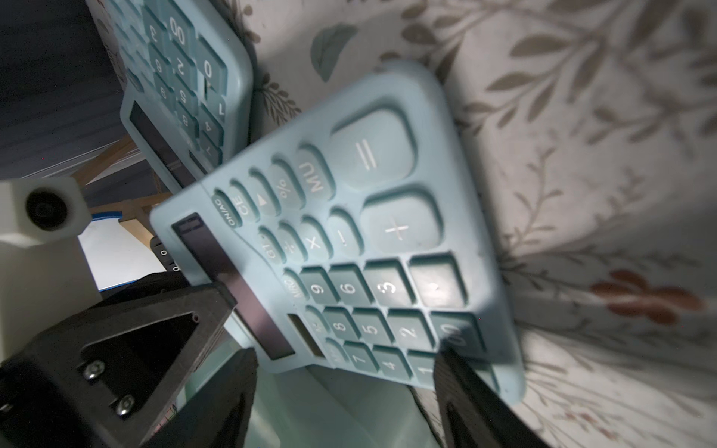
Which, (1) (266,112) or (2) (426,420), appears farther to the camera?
(2) (426,420)

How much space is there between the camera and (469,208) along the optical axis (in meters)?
0.063

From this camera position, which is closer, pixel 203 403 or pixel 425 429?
pixel 203 403

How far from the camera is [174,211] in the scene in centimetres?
12.7

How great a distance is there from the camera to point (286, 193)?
88 mm

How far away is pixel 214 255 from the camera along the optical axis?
5.21 inches

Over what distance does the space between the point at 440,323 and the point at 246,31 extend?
0.418 feet

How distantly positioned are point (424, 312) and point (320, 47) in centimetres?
8.8

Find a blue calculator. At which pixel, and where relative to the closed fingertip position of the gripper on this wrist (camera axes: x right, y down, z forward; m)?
(372, 247), offset (0.008, -0.042, -0.013)

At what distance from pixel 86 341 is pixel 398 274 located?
137 mm

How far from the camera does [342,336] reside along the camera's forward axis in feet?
0.394

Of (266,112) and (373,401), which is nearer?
(266,112)

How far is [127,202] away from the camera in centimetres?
25.2

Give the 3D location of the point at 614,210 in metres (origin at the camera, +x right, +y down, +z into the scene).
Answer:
(0.054, -0.002, 0.051)

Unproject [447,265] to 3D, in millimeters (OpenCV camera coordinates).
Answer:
(28, 12, 70)

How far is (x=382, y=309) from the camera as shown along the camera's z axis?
0.313ft

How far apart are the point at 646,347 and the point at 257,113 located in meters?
0.161

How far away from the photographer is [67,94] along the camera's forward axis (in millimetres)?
399
